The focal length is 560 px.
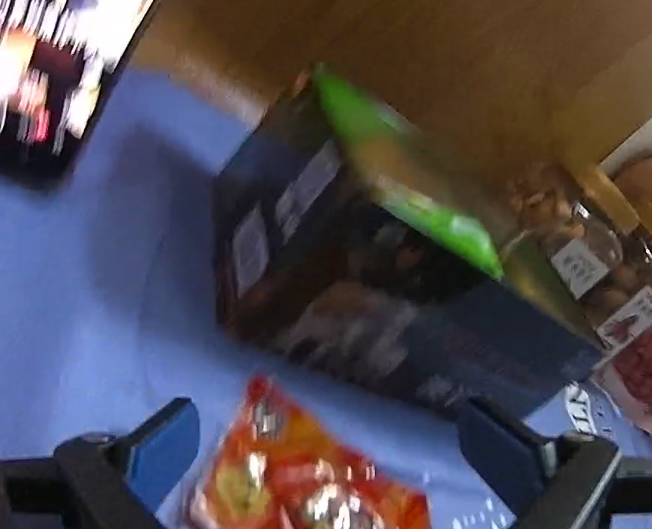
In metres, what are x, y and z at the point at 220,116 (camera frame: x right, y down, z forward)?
(-0.065, -0.092, 0.334)

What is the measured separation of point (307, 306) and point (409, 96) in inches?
9.71

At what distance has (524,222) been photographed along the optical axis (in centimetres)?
41.2

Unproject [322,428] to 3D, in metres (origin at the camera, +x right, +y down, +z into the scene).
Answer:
(-0.002, 0.063, 0.209)

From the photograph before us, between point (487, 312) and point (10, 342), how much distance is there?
7.19 inches

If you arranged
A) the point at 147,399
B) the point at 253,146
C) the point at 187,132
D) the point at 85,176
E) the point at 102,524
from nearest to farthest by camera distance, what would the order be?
the point at 102,524 < the point at 147,399 < the point at 85,176 < the point at 253,146 < the point at 187,132

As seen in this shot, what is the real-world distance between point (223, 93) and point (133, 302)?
20.8 cm

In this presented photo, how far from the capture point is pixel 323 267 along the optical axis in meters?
0.198

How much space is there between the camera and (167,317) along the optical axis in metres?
0.194

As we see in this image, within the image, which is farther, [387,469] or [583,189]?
[583,189]

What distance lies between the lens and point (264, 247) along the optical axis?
0.695ft

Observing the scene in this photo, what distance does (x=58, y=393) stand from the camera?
14.1cm

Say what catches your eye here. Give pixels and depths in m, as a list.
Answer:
- orange-red snack packet (317, 497): 0.171 m
- dark open box (385, 303): 0.215 m

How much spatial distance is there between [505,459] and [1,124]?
7.35 inches

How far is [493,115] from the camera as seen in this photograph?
1.375ft

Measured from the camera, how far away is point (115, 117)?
25.6 cm

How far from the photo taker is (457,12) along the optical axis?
354 mm

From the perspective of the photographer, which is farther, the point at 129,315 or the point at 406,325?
the point at 406,325
